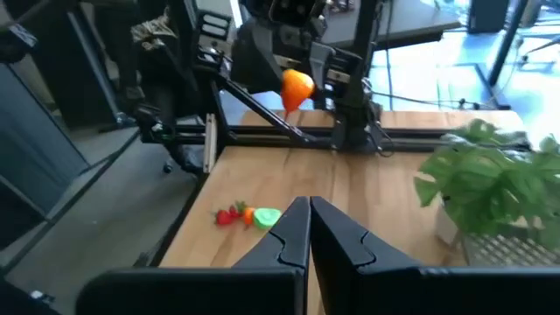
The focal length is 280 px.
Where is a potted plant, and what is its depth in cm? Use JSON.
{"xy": [494, 182], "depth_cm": 34.3}
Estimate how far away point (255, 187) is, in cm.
66.8
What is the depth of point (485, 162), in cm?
35.1
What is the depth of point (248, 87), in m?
0.284
